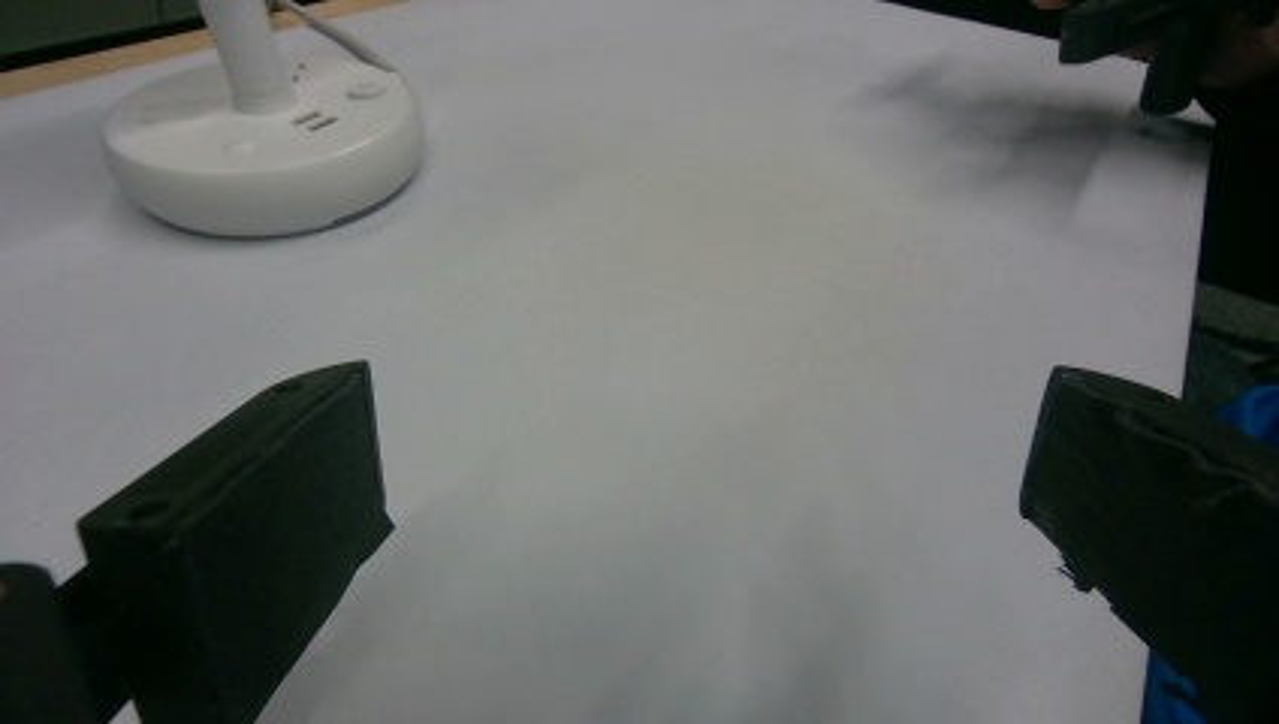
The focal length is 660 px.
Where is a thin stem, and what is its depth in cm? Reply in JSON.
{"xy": [248, 52], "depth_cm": 24.6}
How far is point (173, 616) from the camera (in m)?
0.058
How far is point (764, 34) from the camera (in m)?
0.463
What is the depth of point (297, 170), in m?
0.237
